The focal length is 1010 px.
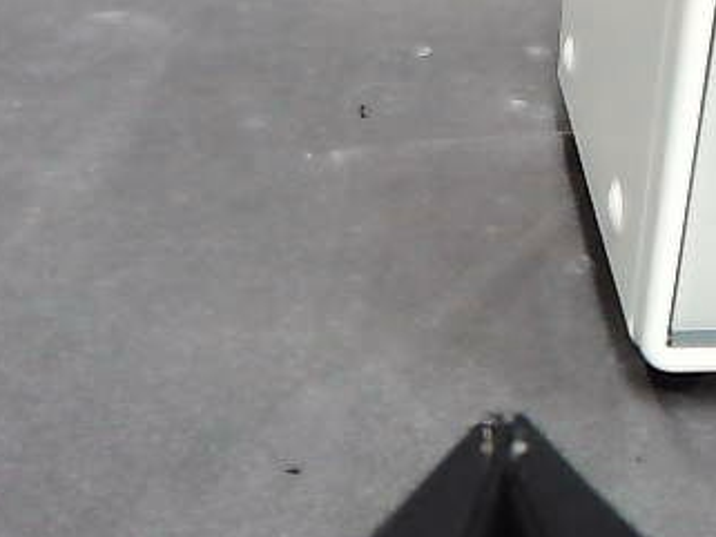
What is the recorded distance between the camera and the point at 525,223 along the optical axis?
15.68 inches

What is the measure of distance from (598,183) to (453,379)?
0.283 ft

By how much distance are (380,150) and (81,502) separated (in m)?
0.221

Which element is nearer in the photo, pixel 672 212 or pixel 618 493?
pixel 672 212

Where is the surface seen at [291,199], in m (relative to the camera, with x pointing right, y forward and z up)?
(-0.027, 0.425, 0.029)

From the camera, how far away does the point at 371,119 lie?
0.486 m

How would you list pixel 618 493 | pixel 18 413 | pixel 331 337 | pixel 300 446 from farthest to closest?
1. pixel 331 337
2. pixel 18 413
3. pixel 300 446
4. pixel 618 493

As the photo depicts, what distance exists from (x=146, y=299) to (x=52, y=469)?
8.2 centimetres

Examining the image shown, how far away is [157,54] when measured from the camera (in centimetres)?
56.0

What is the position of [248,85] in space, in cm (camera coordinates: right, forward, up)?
(-5.5, 52.4, 9.3)

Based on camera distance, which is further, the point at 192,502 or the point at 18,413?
the point at 18,413

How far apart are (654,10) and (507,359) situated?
0.416ft

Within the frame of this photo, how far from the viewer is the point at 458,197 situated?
0.420 meters

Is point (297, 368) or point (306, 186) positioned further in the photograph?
point (306, 186)

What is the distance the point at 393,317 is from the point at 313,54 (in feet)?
0.809

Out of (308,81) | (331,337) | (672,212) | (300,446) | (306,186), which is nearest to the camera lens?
(672,212)

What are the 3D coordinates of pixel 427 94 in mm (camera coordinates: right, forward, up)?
(34, 506, 87)

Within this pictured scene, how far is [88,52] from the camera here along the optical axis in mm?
565

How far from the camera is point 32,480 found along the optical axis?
0.982 feet

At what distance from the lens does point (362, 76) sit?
0.528 m

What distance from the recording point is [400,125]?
0.477m

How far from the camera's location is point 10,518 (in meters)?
0.288

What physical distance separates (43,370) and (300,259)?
9.7 cm
